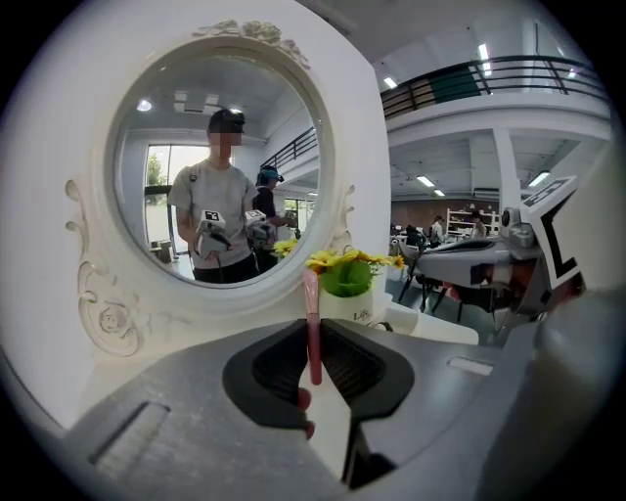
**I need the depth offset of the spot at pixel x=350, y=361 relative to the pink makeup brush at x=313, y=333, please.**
-3.3 centimeters

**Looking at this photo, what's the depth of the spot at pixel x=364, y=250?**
51.3 centimeters

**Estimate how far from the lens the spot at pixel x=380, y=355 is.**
5.3 centimeters

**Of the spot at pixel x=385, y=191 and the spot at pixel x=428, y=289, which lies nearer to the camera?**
The spot at pixel x=385, y=191

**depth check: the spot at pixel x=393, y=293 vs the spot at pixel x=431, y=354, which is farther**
The spot at pixel x=393, y=293

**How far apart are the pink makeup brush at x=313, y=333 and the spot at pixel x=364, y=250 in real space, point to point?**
45.7 centimeters

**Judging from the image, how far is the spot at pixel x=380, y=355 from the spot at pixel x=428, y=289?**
257.0 centimeters

